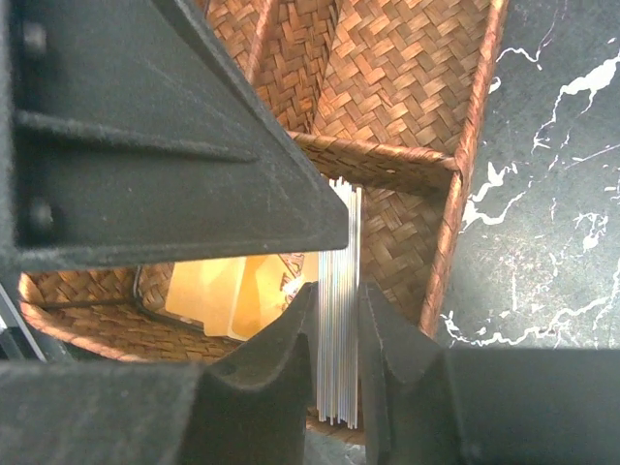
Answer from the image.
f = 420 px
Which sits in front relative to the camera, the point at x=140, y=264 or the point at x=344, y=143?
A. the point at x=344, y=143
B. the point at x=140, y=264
B. the point at x=140, y=264

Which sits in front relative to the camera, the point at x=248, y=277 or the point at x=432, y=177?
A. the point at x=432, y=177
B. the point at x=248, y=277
A. the point at x=432, y=177

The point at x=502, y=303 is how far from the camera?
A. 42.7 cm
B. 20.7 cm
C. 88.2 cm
B. 20.7 cm

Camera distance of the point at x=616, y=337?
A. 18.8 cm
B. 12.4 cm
A. 18.8 cm

